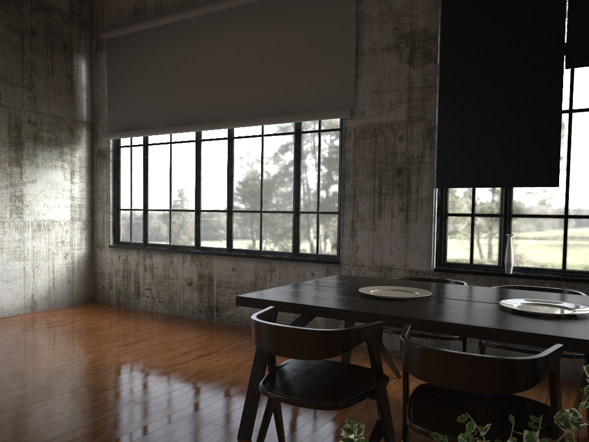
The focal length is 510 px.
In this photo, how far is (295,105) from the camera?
6494mm

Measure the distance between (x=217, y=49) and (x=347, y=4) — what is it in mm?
2015

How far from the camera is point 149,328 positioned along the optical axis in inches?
270

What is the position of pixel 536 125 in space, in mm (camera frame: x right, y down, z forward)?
(2429, -1124, 5107)

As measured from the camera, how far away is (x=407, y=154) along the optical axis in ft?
19.0

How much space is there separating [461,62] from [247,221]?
3.40 m

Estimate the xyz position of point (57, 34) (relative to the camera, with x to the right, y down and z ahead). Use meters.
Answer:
(-3.71, -3.19, 8.00)

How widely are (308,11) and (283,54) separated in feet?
1.96

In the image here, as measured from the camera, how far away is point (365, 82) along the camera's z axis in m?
6.03

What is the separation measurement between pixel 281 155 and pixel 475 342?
3352 millimetres

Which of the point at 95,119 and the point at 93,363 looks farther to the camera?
the point at 95,119

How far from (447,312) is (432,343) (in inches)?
111

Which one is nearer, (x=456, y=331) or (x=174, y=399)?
(x=456, y=331)

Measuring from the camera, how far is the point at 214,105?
23.6 feet

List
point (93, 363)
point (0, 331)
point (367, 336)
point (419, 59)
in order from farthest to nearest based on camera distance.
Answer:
point (0, 331), point (419, 59), point (93, 363), point (367, 336)

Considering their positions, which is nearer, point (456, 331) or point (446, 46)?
point (456, 331)

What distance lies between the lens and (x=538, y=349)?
3.78 metres

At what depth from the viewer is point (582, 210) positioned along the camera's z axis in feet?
16.4

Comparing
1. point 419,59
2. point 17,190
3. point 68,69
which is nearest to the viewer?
point 419,59

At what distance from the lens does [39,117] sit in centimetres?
780

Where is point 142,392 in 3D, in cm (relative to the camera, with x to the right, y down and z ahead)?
(-133, 135, 446)

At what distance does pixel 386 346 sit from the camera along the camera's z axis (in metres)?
6.00

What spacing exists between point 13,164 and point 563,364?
7.58 meters
